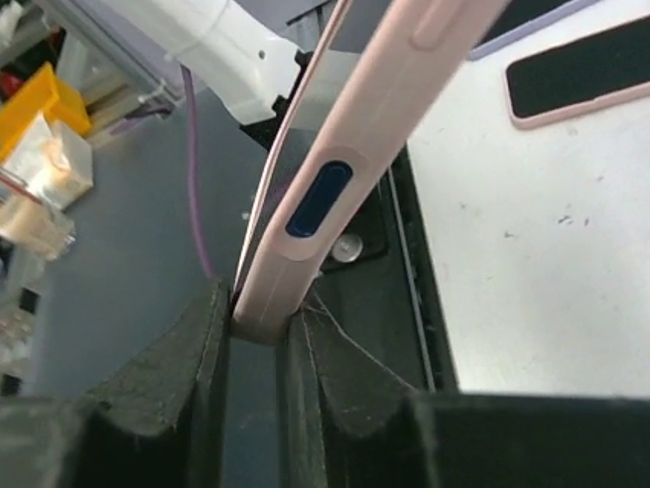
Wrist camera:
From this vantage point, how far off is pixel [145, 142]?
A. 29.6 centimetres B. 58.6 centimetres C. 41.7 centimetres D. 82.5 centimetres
D
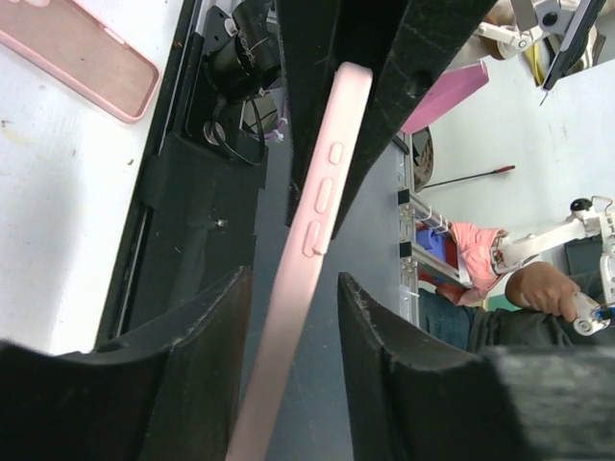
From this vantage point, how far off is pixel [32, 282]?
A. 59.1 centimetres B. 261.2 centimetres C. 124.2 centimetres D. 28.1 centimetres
D
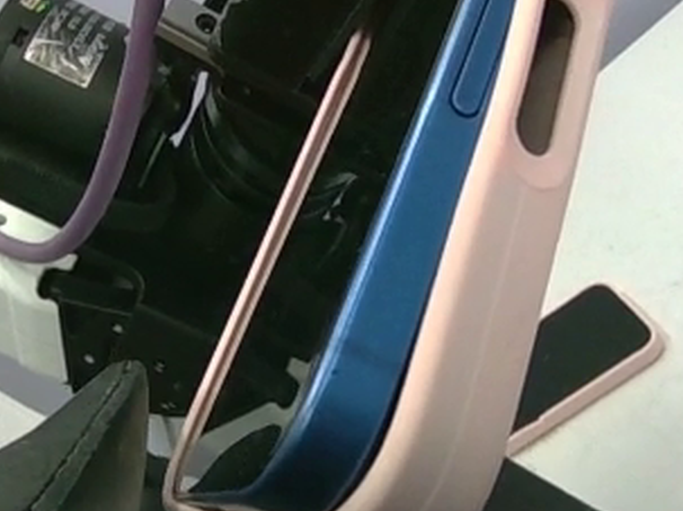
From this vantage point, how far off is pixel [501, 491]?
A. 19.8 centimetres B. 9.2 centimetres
B
